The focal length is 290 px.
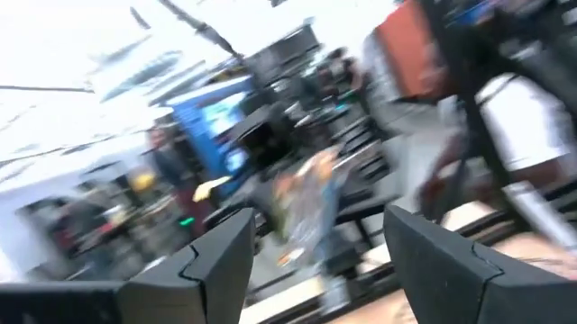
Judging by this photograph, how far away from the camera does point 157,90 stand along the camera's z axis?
406.6 cm

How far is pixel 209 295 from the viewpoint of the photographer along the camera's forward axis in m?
0.063

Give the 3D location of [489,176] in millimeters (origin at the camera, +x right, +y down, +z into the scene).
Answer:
(390, 23, 566)

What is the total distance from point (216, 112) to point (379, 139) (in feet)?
3.331

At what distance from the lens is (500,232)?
585 mm

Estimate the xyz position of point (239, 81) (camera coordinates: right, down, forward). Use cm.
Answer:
(-25.5, -41.4, 144.2)

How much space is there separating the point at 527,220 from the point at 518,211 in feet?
0.075

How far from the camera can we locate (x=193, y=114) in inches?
41.91

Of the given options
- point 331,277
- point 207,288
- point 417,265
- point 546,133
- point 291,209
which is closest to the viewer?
point 207,288

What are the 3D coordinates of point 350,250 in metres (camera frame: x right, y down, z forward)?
(0.125, 0.180, 0.614)

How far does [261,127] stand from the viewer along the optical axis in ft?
0.905

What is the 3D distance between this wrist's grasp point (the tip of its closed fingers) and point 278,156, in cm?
18.0

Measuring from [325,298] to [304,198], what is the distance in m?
0.511

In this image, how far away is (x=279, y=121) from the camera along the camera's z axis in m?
0.275

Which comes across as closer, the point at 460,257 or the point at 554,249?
the point at 460,257

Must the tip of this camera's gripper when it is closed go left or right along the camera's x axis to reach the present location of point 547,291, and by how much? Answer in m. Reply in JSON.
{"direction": "right", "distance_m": 0.030}

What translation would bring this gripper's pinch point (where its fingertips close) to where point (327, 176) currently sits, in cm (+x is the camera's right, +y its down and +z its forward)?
(2.1, -0.9, 14.2)

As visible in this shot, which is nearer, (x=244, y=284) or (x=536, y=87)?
(x=244, y=284)

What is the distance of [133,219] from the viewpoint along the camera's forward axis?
3.867 metres

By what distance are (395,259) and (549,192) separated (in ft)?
2.365

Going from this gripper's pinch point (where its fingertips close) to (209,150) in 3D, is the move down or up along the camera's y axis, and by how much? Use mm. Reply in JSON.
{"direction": "up", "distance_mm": 72}

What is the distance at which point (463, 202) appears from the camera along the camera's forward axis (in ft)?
2.436

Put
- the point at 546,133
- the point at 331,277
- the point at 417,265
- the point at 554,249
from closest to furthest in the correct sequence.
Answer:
the point at 417,265 → the point at 554,249 → the point at 331,277 → the point at 546,133

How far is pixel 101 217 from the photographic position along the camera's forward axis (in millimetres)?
3815

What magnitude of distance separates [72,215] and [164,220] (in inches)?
46.43

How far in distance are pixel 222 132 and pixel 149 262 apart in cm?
356.7

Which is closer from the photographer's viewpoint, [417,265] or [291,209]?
[417,265]
